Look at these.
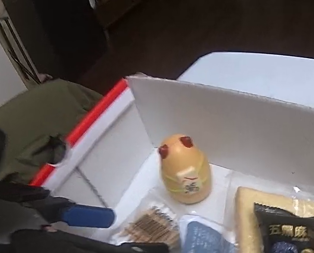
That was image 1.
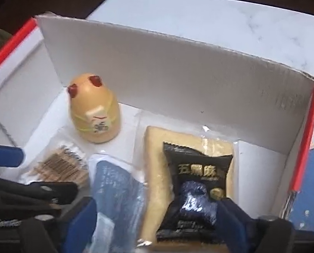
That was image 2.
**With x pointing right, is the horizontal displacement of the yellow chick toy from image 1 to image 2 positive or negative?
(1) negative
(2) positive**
1

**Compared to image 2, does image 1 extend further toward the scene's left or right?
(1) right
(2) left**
2

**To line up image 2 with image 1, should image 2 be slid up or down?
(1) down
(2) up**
1

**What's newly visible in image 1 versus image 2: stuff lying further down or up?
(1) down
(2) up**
2

